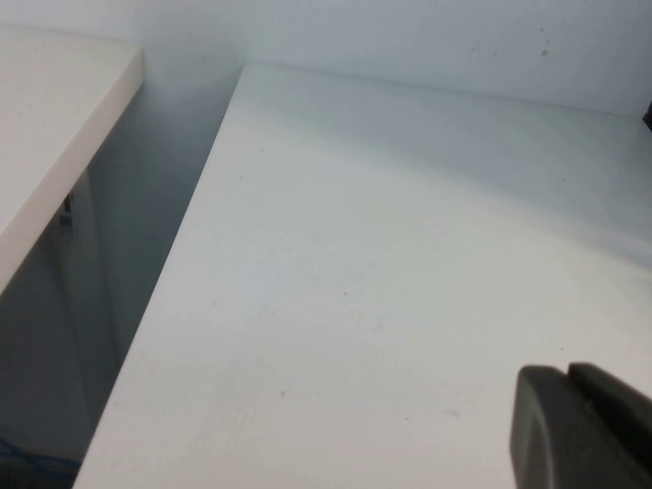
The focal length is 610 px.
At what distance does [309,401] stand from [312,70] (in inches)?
14.79

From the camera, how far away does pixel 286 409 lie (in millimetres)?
288

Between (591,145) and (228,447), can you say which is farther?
(591,145)

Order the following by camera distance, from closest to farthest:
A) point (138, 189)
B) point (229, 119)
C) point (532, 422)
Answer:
point (532, 422)
point (229, 119)
point (138, 189)

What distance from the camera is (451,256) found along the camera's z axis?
39.4 cm

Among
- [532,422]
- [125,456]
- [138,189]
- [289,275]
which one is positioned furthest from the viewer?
[138,189]

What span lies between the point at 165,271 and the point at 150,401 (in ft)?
0.298

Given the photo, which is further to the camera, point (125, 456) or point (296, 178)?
point (296, 178)

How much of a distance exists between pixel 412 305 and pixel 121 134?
413 millimetres

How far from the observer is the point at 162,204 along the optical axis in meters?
0.693

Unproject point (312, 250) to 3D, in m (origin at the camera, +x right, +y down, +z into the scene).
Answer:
(-0.006, -0.002, 0.382)

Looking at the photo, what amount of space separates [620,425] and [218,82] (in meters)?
0.556

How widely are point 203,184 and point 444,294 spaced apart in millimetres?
180

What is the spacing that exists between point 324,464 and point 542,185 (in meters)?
0.302

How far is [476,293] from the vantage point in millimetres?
369

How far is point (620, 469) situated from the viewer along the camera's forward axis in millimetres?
75

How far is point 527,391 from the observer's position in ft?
0.344

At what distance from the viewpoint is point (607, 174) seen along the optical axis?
499 mm

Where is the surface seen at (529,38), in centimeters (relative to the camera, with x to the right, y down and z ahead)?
(18.2, -18.9, 54.7)

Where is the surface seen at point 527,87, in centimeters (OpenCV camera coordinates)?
(19.0, -15.4, 57.6)

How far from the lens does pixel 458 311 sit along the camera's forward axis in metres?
0.355

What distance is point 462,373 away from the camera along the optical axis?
32.0cm
